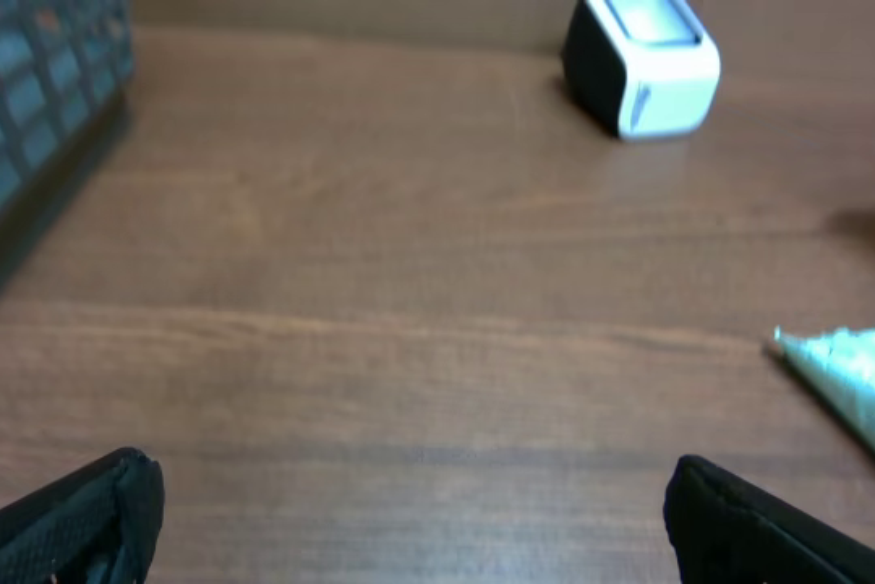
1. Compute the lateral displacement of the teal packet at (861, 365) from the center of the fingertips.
207 mm to the right
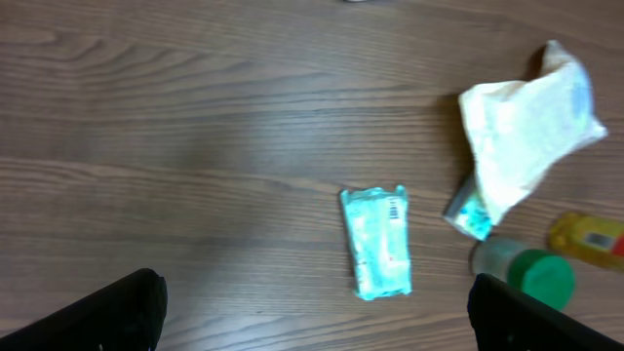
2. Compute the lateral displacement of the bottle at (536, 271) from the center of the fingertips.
238 mm to the right
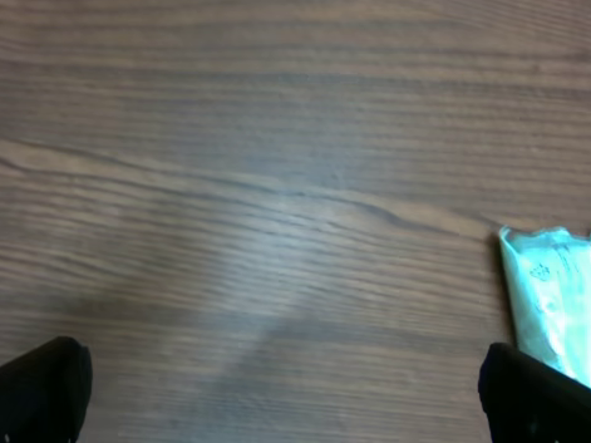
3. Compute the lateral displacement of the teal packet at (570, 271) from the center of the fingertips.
159 mm to the right
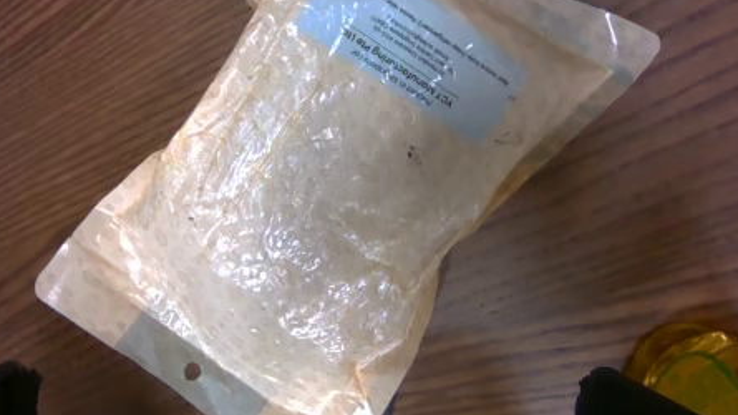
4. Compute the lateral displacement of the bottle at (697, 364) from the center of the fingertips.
137 mm to the right
